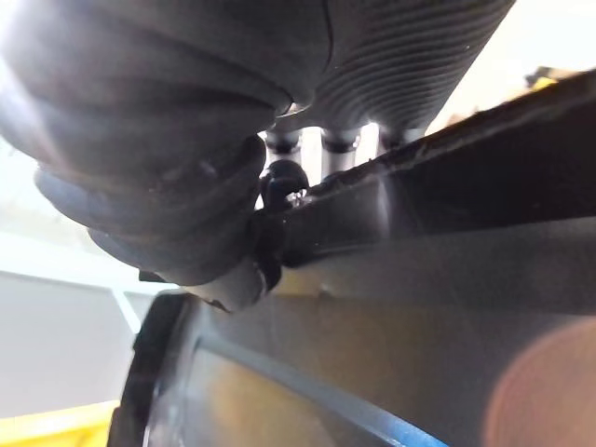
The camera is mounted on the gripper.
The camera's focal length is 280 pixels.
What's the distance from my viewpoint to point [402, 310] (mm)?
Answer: 72 mm
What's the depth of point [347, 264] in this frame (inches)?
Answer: 3.3 in
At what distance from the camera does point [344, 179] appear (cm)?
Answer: 7.7 cm
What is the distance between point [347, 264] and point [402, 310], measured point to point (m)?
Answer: 0.020 m
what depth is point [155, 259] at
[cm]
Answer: 6.9 cm
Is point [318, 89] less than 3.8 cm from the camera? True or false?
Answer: false
